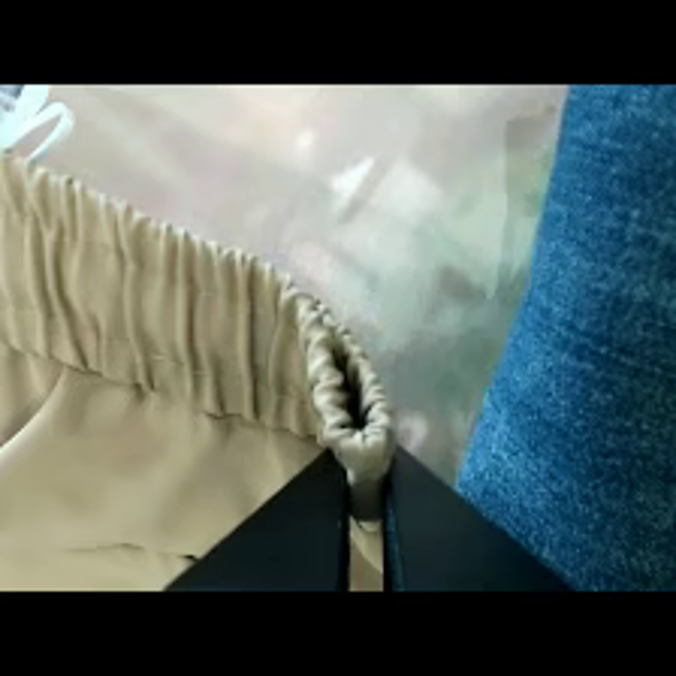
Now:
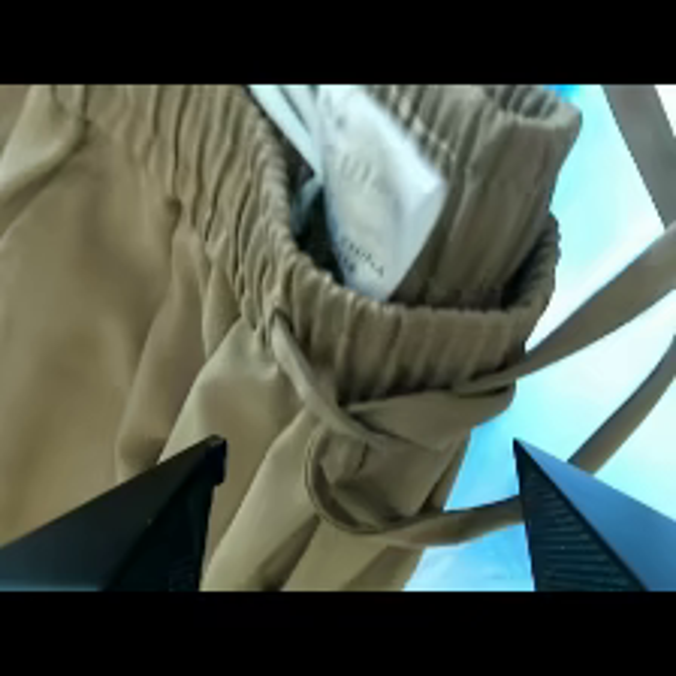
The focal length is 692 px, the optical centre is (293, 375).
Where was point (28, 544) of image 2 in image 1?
on the gripper
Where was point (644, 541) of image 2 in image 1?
on the gripper
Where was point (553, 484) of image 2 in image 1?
on the gripper
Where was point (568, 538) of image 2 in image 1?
on the gripper
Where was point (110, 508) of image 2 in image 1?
on the gripper
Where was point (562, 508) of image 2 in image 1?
on the gripper
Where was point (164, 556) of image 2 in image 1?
on the gripper
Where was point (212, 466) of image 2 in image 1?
on the gripper
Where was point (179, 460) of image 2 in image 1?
on the gripper
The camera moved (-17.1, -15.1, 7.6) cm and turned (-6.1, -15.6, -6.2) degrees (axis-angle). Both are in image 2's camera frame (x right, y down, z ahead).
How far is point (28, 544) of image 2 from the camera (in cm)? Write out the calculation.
In image 1: it moves with the camera, so can't triangulate
Depth ≈ 11.2 cm
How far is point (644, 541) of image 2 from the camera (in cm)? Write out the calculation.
In image 1: it moves with the camera, so can't triangulate
Depth ≈ 11.3 cm
